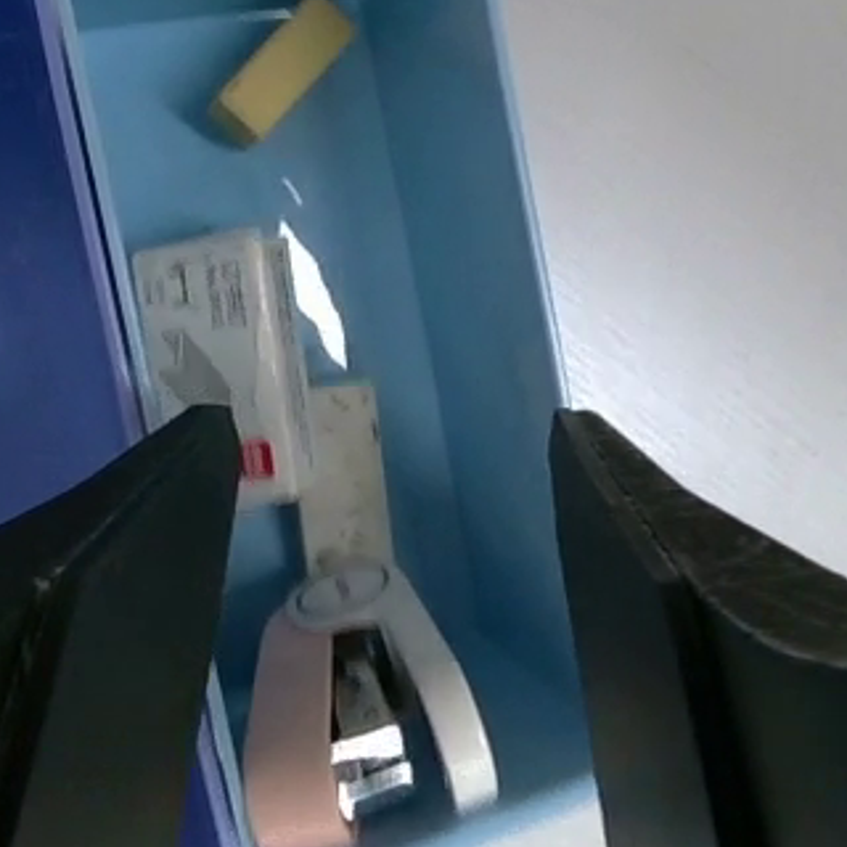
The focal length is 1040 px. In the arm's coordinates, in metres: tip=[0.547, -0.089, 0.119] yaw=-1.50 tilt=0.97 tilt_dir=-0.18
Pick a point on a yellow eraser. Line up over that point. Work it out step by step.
Yellow eraser: at (313, 35)
Going straight down, the gripper lands at: (290, 406)
Gap right in the image ≈ 0.006 m
Gap up in the image ≈ 0.078 m
Image right, in the arm's axes = (cos(yaw), sin(yaw)) = (cos(-1.50), sin(-1.50)) = (0.071, -0.997)
Image up, in the arm's axes = (-sin(yaw), cos(yaw)) = (0.997, 0.071)
Move = gap right · image right + gap up · image up = 0.006 · (0.071, -0.997) + 0.078 · (0.997, 0.071) = (0.078, 0.000) m
New position = tip + move = (0.547, -0.089) + (0.078, 0.000) = (0.625, -0.089) m
Length of the move = √(0.078² + 0.000²) = 0.078 m
Lined up before the move (within 0.02 m)? 0.078 ≥ 0.02, so no
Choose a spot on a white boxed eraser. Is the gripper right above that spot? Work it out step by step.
White boxed eraser: at (221, 334)
Going straight down, the gripper lands at: (290, 406)
Gap right in the image ≈ -0.014 m
Gap up in the image ≈ 0.015 m
Image right, in the arm's axes = (cos(yaw), sin(yaw)) = (cos(-1.50), sin(-1.50)) = (0.071, -0.997)
Image up, in the arm's axes = (-sin(yaw), cos(yaw)) = (0.997, 0.071)
Move = gap right · image right + gap up · image up = -0.014 · (0.071, -0.997) + 0.015 · (0.997, 0.071) = (0.014, 0.015) m
New position = tip + move = (0.547, -0.089) + (0.014, 0.015) = (0.561, -0.074) m
Length of the move = √(0.014² + 0.015²) = 0.021 m
Lined up (within 0.02 m)? 0.021 ≥ 0.02, so no
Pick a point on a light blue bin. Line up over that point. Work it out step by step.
Light blue bin: at (390, 181)
Going straight down, the gripper lands at: (290, 406)
Gap right in the image ≈ 0.030 m
Gap up in the image ≈ 0.052 m
Image right, in the arm's axes = (cos(yaw), sin(yaw)) = (cos(-1.50), sin(-1.50)) = (0.071, -0.997)
Image up, in the arm's axes = (-sin(yaw), cos(yaw)) = (0.997, 0.071)
Move = gap right · image right + gap up · image up = 0.030 · (0.071, -0.997) + 0.052 · (0.997, 0.071) = (0.054, -0.026) m
New position = tip + move = (0.547, -0.089) + (0.054, -0.026) = (0.601, -0.115) m
Length of the move = √(0.054² + (-0.026)²) = 0.060 m
Lined up before the move (within 0.02 m)? 0.060 ≥ 0.02, so no
